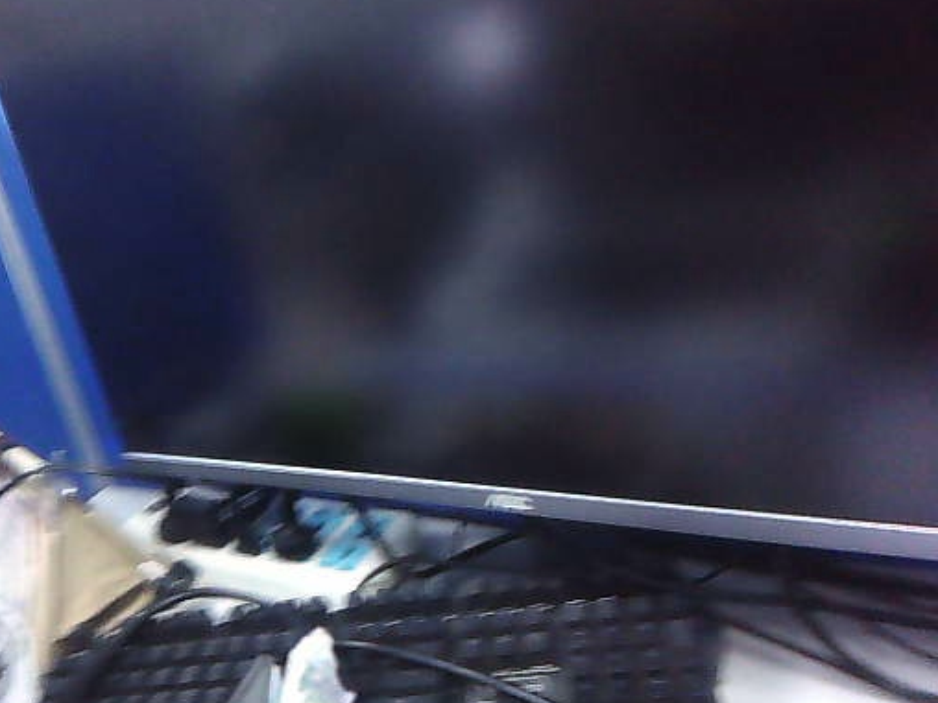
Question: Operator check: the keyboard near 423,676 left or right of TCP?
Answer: right

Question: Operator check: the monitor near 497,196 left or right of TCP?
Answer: right

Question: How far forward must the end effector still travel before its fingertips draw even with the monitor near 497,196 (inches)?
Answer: That'd be 12.6 inches.

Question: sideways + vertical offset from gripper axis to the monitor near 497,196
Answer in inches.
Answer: Move the gripper 2.7 inches right and 2.8 inches down.

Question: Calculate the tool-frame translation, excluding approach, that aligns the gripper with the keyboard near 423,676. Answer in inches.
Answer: Move 1.6 inches right and 13.5 inches down.

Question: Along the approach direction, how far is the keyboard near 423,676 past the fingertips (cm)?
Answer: 25.5 centimetres along the approach axis.

